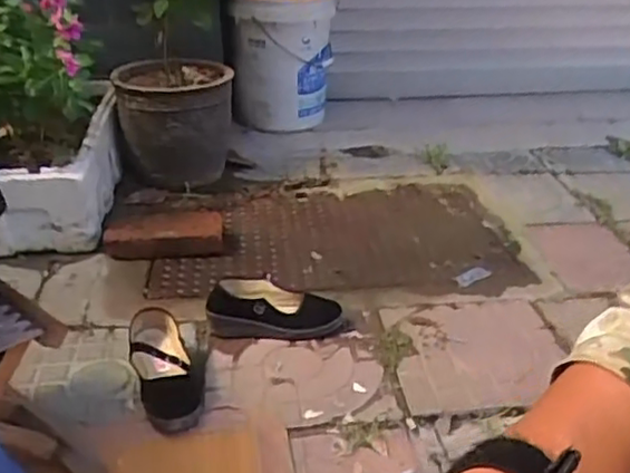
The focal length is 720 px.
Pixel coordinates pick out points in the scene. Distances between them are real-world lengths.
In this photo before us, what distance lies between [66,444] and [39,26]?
0.94 meters

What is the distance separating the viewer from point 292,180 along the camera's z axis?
1863 millimetres

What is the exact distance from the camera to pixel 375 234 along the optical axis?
158.8cm

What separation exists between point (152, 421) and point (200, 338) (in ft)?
0.86

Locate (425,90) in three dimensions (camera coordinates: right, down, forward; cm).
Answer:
(37.3, -49.1, 240.9)

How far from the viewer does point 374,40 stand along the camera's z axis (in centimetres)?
226.6

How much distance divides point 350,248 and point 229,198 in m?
0.40

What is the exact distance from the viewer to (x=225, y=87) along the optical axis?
5.754 ft

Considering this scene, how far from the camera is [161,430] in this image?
101.6 cm

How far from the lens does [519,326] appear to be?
127.4 centimetres

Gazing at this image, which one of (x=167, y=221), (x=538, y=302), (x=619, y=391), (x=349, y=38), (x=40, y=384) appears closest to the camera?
(x=619, y=391)

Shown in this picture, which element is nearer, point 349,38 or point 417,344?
point 417,344

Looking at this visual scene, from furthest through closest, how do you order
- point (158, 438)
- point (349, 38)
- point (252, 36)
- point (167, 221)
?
1. point (349, 38)
2. point (252, 36)
3. point (167, 221)
4. point (158, 438)

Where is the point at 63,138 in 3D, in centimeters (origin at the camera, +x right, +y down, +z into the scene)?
(-57.3, -22.2, 166.3)

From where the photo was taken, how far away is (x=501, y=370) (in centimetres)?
114.4

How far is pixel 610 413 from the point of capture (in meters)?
0.27

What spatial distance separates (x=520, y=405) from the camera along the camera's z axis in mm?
1073

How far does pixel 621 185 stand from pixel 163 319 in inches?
49.64

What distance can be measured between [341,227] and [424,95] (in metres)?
0.95

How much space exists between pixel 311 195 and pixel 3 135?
71.8 cm

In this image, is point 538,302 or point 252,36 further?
point 252,36

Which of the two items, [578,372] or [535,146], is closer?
[578,372]

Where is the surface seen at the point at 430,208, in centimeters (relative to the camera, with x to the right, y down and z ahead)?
(28.2, -6.9, 173.1)
